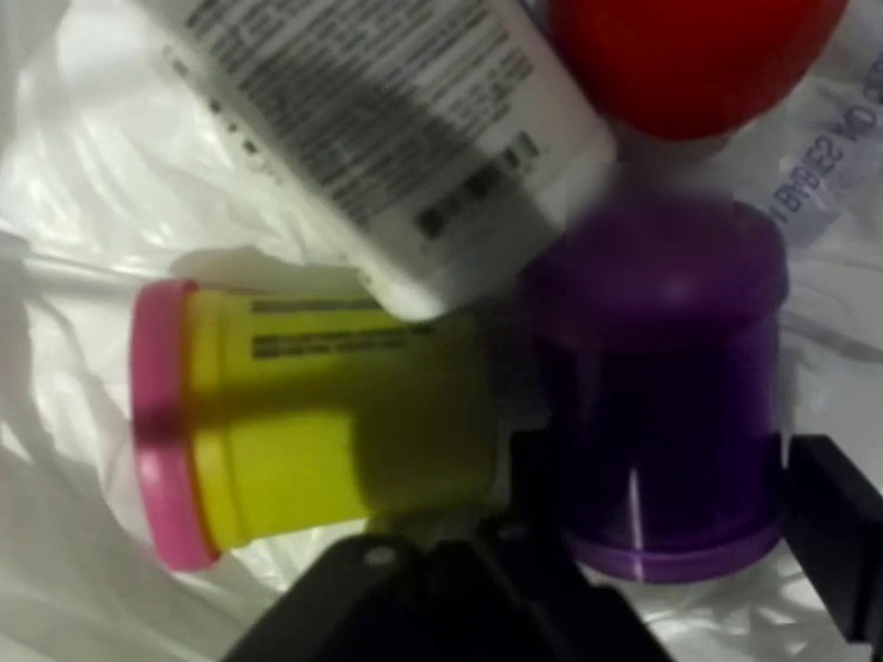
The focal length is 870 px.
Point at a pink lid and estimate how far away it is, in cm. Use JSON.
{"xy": [160, 438], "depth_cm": 13.1}
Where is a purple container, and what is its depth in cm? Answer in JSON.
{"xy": [656, 290], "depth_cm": 13.2}
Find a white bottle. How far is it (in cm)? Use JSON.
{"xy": [493, 141], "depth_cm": 11.1}
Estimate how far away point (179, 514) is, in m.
0.135
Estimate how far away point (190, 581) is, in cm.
18.3
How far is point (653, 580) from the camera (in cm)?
14.9
